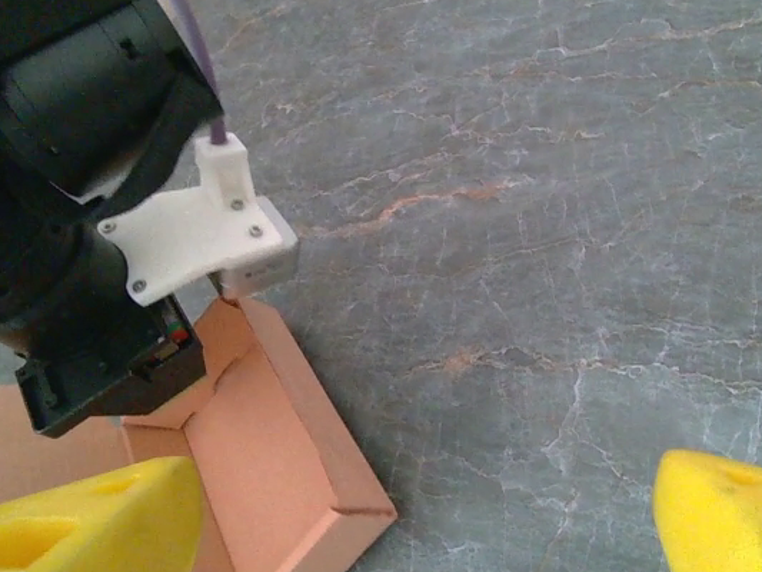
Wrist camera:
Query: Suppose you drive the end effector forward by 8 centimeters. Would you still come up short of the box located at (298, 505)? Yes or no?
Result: Yes
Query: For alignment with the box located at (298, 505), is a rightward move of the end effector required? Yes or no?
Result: No
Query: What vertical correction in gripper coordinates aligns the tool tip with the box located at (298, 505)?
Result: 16.5 centimeters down
